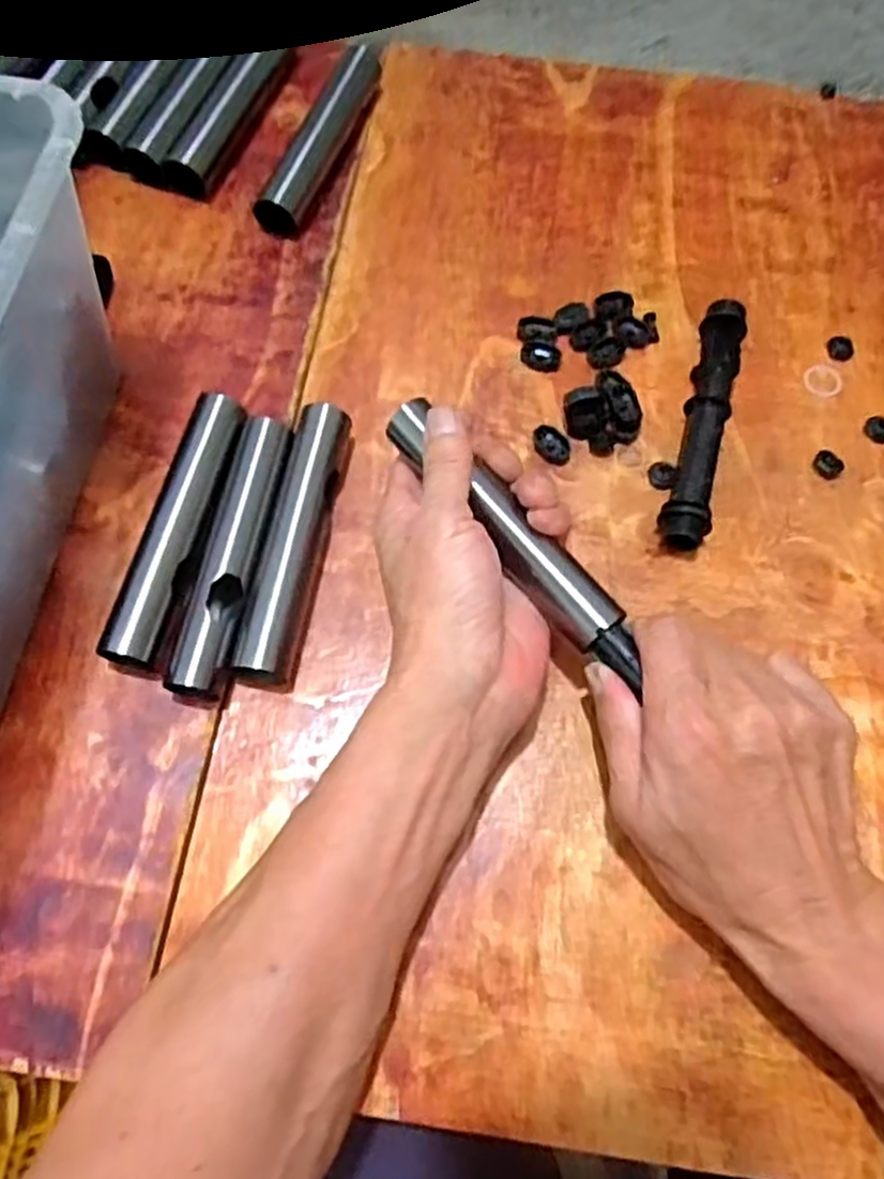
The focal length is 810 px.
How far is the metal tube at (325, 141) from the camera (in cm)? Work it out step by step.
Edge pixels: (373, 45), (268, 232)
Actual size ≈ 13.2 cm
Size in pixels = √((373 - 268)² + (232 - 45)²) = 214 px
Distance = focal length × actual size / size in pixels = 810 × 13.2 / 214 = 50.0 cm
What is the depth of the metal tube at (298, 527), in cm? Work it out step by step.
Edge pixels: (334, 405), (257, 681)
Actual size ≈ 14.0 cm
Size in pixels = √((334 - 257)² + (681 - 405)²) = 287 px
Distance = focal length × actual size / size in pixels = 810 × 14.0 / 287 = 39.5 cm
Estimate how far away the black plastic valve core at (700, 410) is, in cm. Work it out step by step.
Edge pixels: (725, 299), (679, 552)
Actual size ≈ 13.4 cm
Size in pixels = √((725 - 679)² + (552 - 299)²) = 257 px
Distance = focal length × actual size / size in pixels = 810 × 13.4 / 257 = 42.2 cm
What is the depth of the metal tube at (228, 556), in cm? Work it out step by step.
Edge pixels: (274, 418), (188, 695)
Actual size ≈ 14.1 cm
Size in pixels = √((274 - 188)² + (695 - 418)²) = 290 px
Distance = focal length × actual size / size in pixels = 810 × 14.1 / 290 = 39.4 cm
